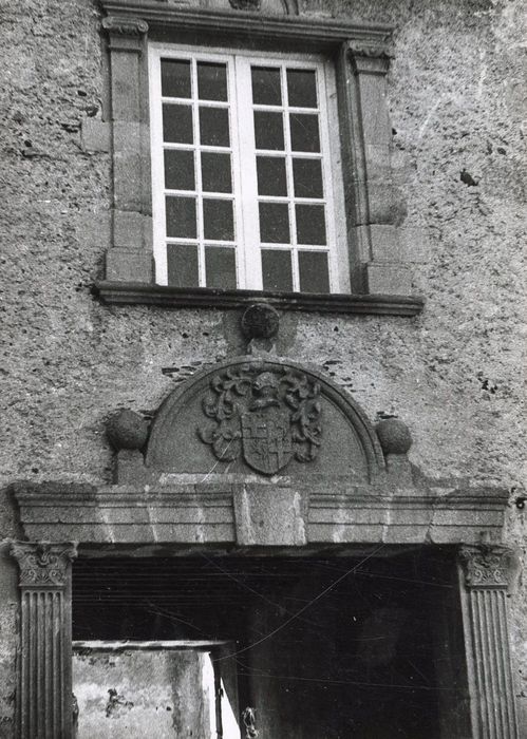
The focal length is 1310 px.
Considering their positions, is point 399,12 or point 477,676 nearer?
point 477,676

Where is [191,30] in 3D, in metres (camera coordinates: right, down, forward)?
(-0.41, -1.93, 7.45)

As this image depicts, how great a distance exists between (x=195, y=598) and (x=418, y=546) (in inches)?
117

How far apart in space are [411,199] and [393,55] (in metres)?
0.94

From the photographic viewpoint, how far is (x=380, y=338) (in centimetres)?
697

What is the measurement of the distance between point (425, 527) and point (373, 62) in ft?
9.02

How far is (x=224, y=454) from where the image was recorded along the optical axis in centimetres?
652

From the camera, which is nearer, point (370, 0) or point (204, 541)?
point (204, 541)

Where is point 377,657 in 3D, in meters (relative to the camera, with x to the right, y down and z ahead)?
(0.68, 1.70, 7.77)

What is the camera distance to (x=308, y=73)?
25.3 ft

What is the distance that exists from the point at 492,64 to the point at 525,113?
0.36 metres

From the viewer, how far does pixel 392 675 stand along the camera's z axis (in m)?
7.60

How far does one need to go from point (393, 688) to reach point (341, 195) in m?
2.87

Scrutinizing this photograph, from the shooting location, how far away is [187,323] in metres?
6.75

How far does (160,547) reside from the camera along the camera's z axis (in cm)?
634

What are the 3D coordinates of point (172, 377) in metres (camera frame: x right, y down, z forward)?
(-0.46, 0.04, 6.64)

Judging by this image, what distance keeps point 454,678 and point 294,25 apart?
3.74m

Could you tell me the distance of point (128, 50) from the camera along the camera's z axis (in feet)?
23.8

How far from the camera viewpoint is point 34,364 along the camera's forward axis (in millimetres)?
6480

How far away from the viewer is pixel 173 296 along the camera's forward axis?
6715 millimetres
